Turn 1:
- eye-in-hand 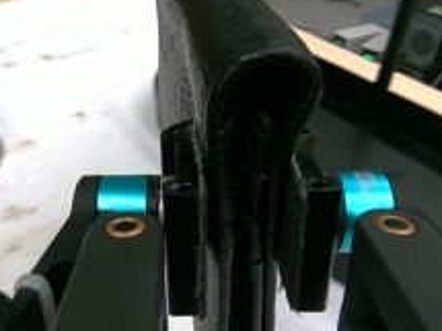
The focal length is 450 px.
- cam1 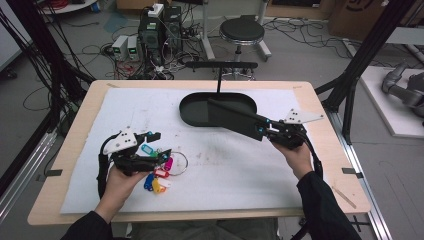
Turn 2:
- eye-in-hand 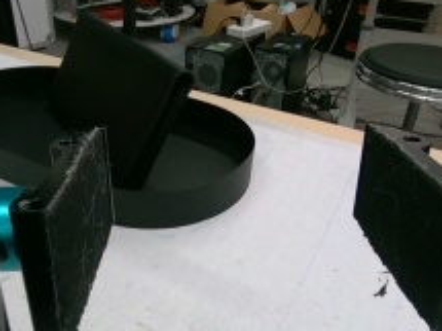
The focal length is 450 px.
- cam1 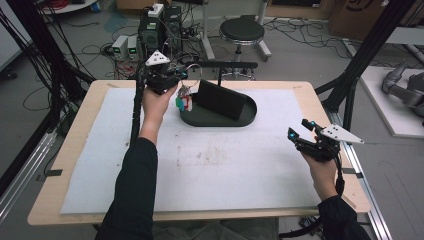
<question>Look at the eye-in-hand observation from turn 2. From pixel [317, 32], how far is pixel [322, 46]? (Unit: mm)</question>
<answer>129</answer>
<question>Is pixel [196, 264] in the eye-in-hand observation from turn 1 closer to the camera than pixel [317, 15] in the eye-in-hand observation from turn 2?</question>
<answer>yep</answer>
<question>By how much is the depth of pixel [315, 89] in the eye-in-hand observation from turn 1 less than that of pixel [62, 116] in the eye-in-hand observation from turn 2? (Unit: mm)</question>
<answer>324</answer>
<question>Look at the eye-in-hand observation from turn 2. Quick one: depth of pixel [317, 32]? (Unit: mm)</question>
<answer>2662</answer>
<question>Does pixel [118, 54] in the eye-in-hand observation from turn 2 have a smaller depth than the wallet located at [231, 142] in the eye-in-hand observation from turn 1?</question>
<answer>nope</answer>
